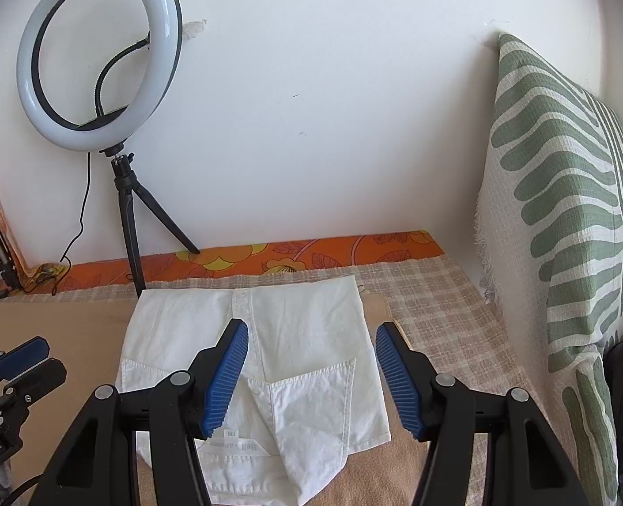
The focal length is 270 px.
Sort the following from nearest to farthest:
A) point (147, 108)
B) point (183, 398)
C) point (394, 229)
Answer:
point (183, 398) < point (147, 108) < point (394, 229)

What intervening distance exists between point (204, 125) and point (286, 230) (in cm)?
21.6

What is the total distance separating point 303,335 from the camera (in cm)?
26.4

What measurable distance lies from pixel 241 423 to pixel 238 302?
0.14 meters

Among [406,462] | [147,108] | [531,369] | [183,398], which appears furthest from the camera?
[531,369]

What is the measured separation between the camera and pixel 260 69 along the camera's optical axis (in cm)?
28.9

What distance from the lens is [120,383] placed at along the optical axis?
19.1cm

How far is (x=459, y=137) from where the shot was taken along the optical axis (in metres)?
0.38

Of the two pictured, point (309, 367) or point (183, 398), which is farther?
point (309, 367)

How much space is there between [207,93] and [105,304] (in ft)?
1.10

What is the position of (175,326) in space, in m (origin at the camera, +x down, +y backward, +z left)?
(0.078, -0.257, 0.145)

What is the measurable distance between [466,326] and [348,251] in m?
0.23

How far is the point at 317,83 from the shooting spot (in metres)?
0.31

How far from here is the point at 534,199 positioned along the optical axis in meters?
0.29

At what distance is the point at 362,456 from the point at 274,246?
13.54 inches

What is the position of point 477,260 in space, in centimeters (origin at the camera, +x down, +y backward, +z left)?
(1.2, -44.8, -31.4)

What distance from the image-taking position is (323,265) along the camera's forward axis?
0.42m

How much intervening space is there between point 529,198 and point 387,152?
23.6cm

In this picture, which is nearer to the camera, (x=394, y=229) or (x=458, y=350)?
(x=458, y=350)

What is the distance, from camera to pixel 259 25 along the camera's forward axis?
0.25 meters

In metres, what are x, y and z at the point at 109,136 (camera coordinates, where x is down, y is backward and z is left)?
(-0.136, -0.229, 0.232)

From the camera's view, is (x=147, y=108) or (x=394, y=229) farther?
(x=394, y=229)

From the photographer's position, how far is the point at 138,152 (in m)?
0.32
